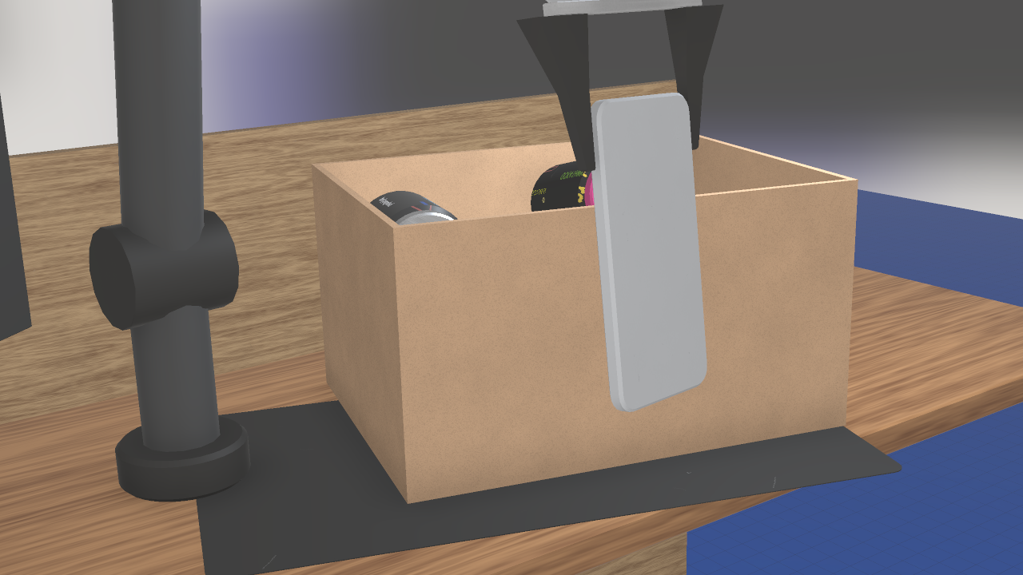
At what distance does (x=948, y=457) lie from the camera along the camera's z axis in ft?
10.38

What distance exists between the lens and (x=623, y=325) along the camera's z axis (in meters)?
0.57

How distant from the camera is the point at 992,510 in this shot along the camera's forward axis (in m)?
2.87

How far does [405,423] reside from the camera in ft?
3.12

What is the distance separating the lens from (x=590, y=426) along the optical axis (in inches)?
39.72

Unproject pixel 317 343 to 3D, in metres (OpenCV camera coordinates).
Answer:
(-0.240, 0.070, 1.543)

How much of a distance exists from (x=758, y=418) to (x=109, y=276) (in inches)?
21.43

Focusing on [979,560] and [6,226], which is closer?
[6,226]

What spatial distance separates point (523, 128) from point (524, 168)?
417mm

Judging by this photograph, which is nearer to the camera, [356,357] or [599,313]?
[599,313]

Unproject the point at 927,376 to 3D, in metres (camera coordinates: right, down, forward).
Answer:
(0.405, 0.087, 1.216)

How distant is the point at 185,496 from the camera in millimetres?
979

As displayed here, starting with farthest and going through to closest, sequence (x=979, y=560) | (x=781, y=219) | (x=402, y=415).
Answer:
(x=979, y=560), (x=781, y=219), (x=402, y=415)

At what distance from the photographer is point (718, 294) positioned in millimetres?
1020

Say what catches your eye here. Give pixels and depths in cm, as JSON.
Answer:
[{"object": "phone", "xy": [648, 248], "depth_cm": 57.7}]

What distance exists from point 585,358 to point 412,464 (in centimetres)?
16.0

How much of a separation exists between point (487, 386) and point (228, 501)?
0.735 ft

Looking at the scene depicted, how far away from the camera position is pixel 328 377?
1.23 meters
